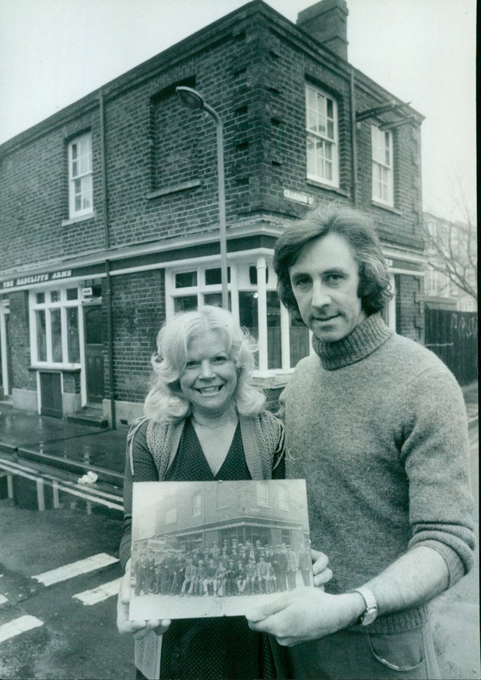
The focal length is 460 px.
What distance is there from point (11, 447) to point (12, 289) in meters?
2.30

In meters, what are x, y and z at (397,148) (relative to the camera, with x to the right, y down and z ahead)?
(0.70, -0.86, 2.05)

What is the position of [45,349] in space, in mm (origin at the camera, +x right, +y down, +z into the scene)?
(-1554, 74, 3650)

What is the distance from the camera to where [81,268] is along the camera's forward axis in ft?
10.2

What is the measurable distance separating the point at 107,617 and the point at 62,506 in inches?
80.6

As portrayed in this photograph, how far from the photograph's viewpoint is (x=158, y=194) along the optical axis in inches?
96.5

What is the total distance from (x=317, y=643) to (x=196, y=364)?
0.82 m

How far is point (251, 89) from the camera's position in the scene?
2.26 meters

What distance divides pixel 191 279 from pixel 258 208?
0.50m

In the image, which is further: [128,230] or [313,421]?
[128,230]

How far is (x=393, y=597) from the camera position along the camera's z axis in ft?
2.94

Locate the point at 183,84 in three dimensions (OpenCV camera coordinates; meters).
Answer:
(-0.29, -1.32, 2.36)

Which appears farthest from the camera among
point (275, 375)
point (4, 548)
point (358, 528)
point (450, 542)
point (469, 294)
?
point (4, 548)

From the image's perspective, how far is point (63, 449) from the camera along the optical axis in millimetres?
4934

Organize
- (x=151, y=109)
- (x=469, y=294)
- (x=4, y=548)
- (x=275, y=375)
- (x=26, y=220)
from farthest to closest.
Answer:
(x=4, y=548), (x=26, y=220), (x=151, y=109), (x=275, y=375), (x=469, y=294)

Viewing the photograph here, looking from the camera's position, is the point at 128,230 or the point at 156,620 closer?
the point at 156,620

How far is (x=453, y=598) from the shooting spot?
2.83 metres

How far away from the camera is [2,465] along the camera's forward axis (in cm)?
551

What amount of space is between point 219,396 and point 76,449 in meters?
3.17

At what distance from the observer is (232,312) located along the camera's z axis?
7.06 ft

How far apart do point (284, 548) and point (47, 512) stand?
3948mm

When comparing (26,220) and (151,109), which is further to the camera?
(26,220)

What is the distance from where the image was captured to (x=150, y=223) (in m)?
2.61
